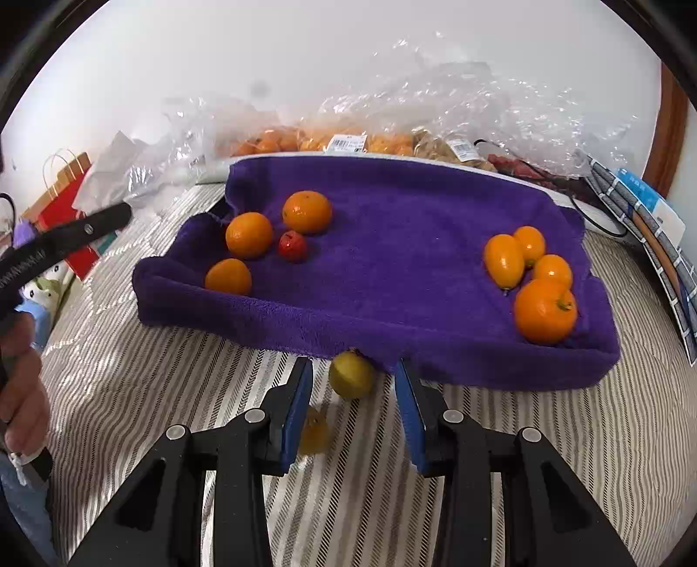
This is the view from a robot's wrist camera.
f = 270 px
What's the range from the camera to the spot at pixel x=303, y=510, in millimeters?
100 mm
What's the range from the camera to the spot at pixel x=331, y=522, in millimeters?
96 mm
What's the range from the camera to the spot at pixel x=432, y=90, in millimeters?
299 mm
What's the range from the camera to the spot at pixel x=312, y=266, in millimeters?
200 mm
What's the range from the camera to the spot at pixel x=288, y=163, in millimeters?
274 mm
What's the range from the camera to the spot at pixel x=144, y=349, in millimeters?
161 mm
